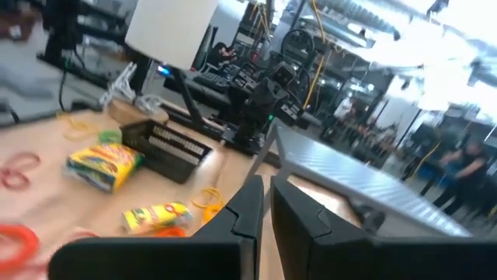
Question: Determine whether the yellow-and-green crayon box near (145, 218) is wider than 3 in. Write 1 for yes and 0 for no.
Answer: 0

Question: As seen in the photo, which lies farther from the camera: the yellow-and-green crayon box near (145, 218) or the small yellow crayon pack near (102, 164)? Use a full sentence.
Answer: Of the yellow-and-green crayon box near (145, 218) and the small yellow crayon pack near (102, 164), the one sitting further away is the small yellow crayon pack.

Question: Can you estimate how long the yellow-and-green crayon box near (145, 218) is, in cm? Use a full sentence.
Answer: Judging from the image, the yellow-and-green crayon box near (145, 218) is about 9 cm long.

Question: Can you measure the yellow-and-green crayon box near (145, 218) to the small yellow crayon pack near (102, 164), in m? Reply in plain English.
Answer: Straight-line distance, the yellow-and-green crayon box near (145, 218) to the small yellow crayon pack near (102, 164): 0.12 m.

